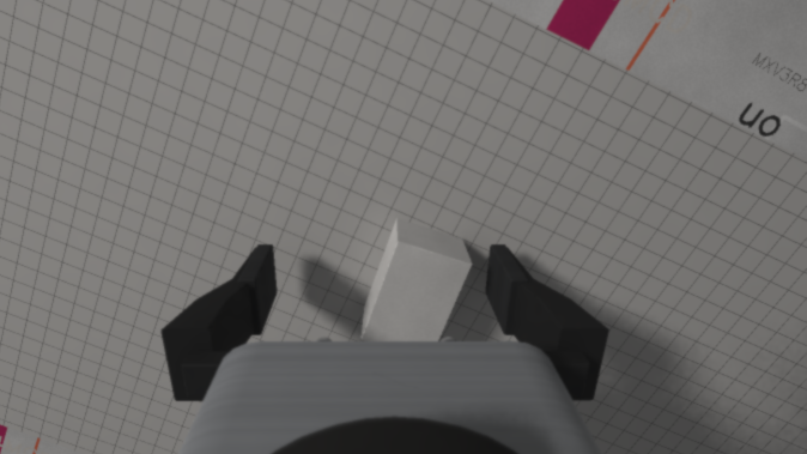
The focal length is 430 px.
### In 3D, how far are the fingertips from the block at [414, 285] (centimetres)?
1.8 centimetres

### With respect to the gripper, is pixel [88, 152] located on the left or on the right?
left

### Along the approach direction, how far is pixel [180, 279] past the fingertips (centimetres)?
1.6 centimetres

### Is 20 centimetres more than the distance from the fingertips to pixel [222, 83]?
yes

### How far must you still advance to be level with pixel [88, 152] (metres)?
0.019 metres

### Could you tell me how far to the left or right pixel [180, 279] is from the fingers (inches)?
3.7 inches to the left

